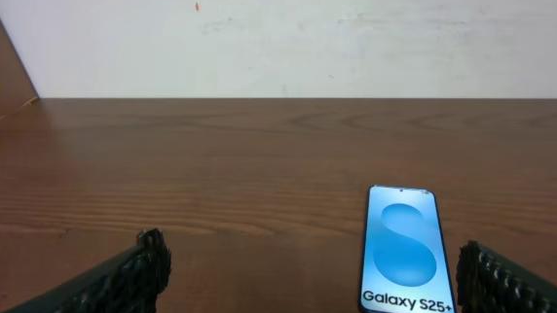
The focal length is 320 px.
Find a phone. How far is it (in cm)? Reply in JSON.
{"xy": [406, 293], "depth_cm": 25.4}
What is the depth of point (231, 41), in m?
0.564
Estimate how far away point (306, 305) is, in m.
0.255
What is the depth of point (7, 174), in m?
0.412
